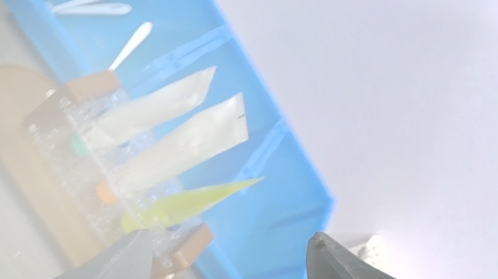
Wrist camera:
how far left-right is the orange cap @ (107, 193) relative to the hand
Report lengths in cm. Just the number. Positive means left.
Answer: 11.3
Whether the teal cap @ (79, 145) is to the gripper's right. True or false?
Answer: False
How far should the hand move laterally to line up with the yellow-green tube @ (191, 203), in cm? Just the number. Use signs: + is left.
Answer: 3.3
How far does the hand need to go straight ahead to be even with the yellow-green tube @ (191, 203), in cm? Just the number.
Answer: 14.6
